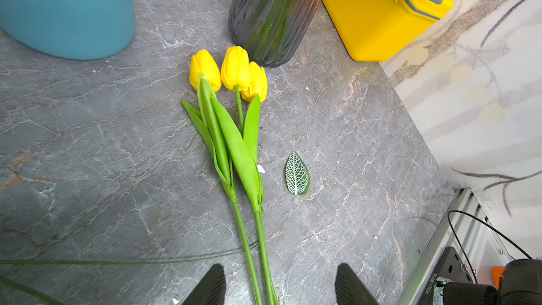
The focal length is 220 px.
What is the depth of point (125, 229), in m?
0.169
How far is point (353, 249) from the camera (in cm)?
27.8
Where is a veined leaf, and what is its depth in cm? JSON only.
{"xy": [297, 173], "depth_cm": 27.3}
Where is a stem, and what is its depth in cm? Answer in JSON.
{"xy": [239, 102], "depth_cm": 23.0}
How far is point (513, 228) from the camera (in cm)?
48.4
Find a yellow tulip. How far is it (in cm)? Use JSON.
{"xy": [203, 65], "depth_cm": 22.2}
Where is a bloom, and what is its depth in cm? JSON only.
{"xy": [258, 88], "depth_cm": 25.0}
